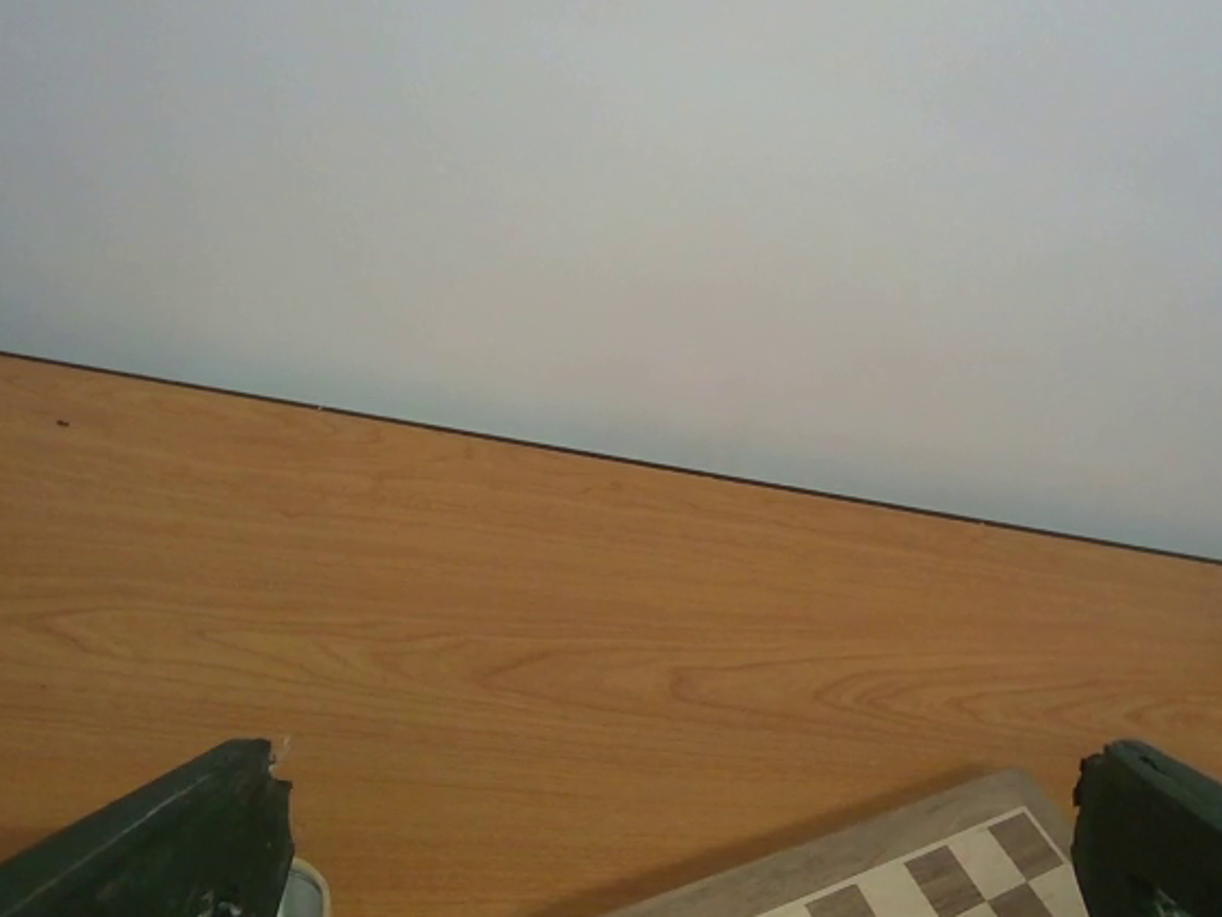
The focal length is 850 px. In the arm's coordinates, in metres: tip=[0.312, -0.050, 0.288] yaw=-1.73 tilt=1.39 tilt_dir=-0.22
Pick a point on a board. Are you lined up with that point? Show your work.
Board: at (941, 902)
Where the gripper would land, going straight down: below the picture
Offset right in the picture ≈ 0.207 m
Offset up in the picture ≈ 0.148 m
Picture right, in the arm's axes = (cos(yaw), sin(yaw)) = (cos(-1.73), sin(-1.73)) = (-0.159, -0.987)
Picture up, in the arm's axes = (-sin(yaw), cos(yaw)) = (0.987, -0.159)
Move = offset right × picture right + offset up × picture up = 0.207 × (-0.159, -0.987) + 0.148 × (0.987, -0.159) = (0.113, -0.228) m
Goal = tip + move = (0.312, -0.050) + (0.113, -0.228) = (0.425, -0.278) m
Length of the move = √(0.113² + (-0.228)²) = 0.254 m
Lined up (within 0.02 m)? 0.254 ≥ 0.02, so no
